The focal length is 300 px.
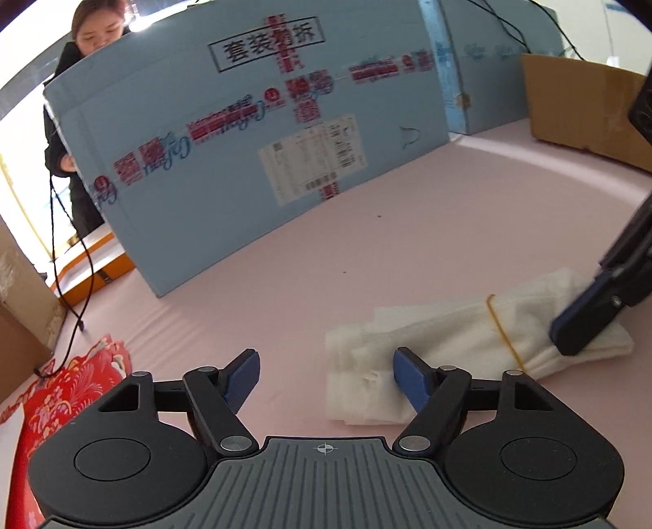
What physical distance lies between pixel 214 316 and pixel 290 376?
0.108 meters

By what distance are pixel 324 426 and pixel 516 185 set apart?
306mm

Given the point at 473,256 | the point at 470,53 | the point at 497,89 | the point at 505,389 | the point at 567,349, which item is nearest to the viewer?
the point at 505,389

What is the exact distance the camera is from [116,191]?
0.238 meters

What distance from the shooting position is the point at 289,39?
25.0cm

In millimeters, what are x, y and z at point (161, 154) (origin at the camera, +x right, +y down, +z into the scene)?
(-162, -124, 248)

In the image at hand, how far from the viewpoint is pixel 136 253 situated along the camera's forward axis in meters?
0.275

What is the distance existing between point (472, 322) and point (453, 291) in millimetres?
62

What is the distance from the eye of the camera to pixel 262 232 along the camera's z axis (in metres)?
0.342

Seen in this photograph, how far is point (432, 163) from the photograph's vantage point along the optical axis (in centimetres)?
37.3

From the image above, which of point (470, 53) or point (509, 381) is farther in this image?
point (470, 53)

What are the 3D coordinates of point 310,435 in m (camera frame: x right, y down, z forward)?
(-0.009, 0.083, 0.150)

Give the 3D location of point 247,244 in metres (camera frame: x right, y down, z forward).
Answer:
(-0.091, -0.043, 0.339)

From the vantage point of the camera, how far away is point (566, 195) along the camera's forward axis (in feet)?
0.784

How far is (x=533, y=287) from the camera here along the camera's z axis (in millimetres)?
145

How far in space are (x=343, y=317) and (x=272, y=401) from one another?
0.249 ft

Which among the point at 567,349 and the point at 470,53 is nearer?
the point at 567,349

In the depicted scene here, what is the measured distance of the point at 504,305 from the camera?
13.8 cm

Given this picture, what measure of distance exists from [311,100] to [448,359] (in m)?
0.298

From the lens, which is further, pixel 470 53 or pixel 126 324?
pixel 470 53

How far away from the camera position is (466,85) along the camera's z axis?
0.378 metres

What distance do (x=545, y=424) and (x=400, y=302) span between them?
15.2cm

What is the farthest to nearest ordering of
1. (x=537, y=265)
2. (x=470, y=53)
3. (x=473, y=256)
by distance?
1. (x=470, y=53)
2. (x=473, y=256)
3. (x=537, y=265)
